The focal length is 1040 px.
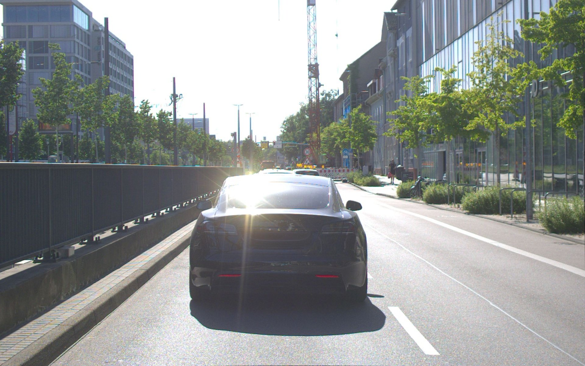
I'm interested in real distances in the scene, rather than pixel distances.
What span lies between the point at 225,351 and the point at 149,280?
462 centimetres

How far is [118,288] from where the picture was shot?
464 inches

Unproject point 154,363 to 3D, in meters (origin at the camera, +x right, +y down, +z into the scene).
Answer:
(-1.08, 1.44, 8.25)

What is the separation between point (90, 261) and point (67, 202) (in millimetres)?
768

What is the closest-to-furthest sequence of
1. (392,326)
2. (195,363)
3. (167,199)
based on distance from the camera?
(195,363), (392,326), (167,199)

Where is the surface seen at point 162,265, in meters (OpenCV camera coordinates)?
(-1.79, 1.20, 14.59)

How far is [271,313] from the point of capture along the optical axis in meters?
11.0

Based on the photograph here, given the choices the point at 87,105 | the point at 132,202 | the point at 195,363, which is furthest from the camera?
the point at 87,105

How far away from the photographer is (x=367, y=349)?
29.4 ft

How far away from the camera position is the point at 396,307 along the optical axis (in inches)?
452

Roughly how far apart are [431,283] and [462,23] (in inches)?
2080

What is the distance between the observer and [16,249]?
924 cm

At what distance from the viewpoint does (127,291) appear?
38.0 feet

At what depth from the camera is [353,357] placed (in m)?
8.58

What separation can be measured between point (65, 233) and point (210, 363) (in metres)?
3.62

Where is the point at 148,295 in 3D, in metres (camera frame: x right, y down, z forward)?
(-1.69, 1.37, 12.42)

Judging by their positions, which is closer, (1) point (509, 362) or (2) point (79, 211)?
(1) point (509, 362)

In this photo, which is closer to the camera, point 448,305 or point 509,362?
point 509,362

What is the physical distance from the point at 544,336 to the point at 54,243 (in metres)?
4.95

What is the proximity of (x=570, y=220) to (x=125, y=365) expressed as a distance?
18.4 m

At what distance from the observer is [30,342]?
320 inches

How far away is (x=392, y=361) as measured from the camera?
8.35 meters

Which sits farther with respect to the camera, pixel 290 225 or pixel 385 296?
pixel 385 296
